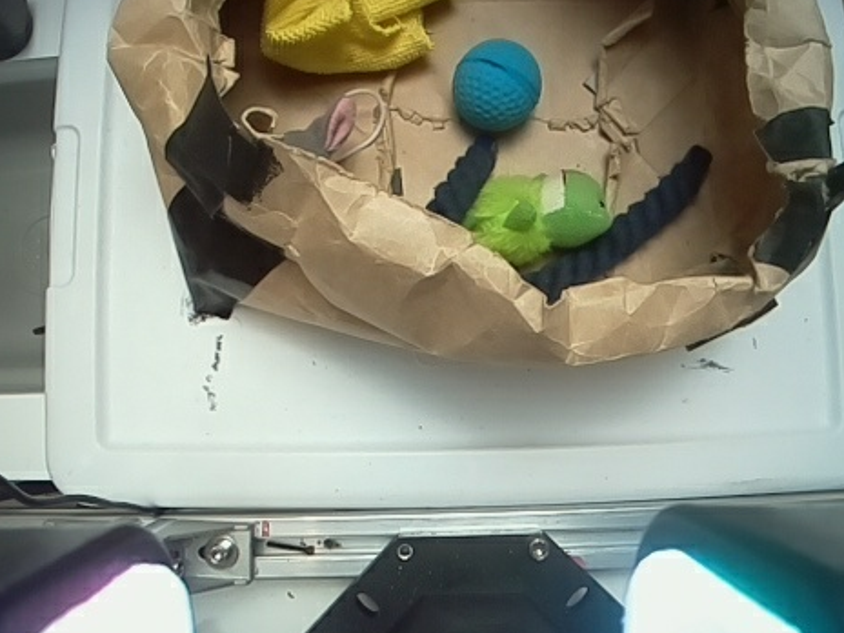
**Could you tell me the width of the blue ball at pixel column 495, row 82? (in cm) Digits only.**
4.0

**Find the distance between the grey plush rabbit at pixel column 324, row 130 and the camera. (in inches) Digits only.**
11.2

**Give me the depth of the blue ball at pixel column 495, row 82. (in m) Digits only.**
0.265

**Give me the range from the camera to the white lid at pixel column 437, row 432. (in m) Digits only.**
0.285

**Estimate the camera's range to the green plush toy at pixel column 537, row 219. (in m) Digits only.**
0.263

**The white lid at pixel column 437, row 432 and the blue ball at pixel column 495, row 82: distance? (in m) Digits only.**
0.161

